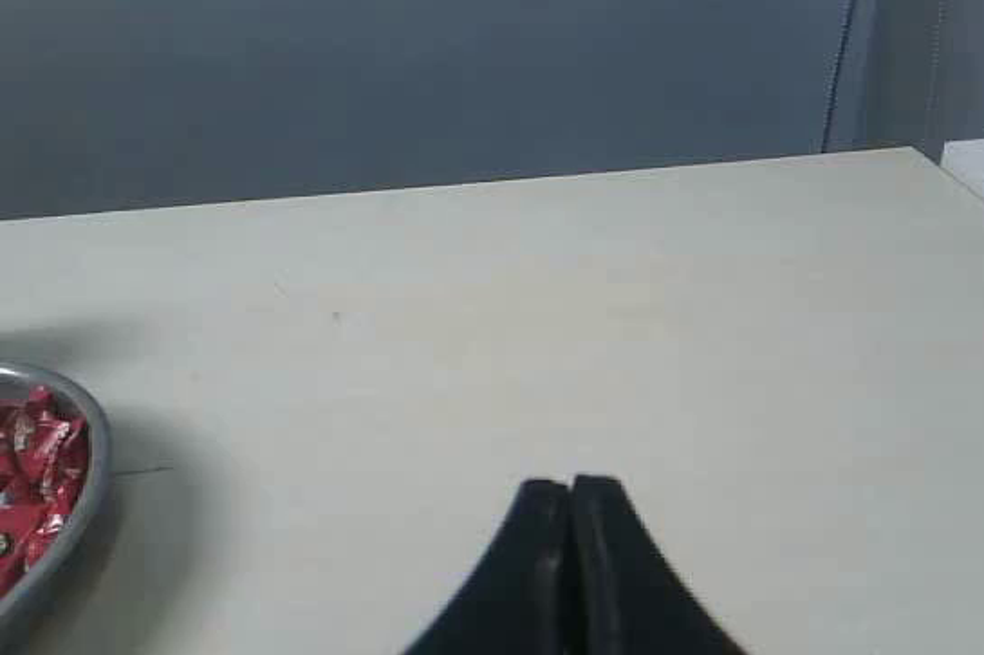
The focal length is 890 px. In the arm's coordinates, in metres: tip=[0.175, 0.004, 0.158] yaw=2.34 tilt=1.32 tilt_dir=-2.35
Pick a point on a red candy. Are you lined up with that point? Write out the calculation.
Red candy: pixel (42, 444)
Spot straight below the gripper: below the image
Error right in the image ~ -0.235 m
Error up in the image ~ 0.201 m
Image right, in the arm's axes = (cos(yaw), sin(yaw)) = (cos(2.34), sin(2.34)) = (-0.696, 0.718)
Image up, in the arm's axes = (-sin(yaw), cos(yaw)) = (-0.718, -0.696)
Move = error right * image right + error up * image up = -0.235 * (-0.696, 0.718) + 0.201 * (-0.718, -0.696) = (0.019, -0.309) m
New position = tip + move = (0.175, 0.004) + (0.019, -0.309) = (0.194, -0.305) m
Distance to move = sqrt(0.019**2 + (-0.309)**2) = 0.310 m
Lined up (within 0.02 m)? 0.310 >= 0.02, so no
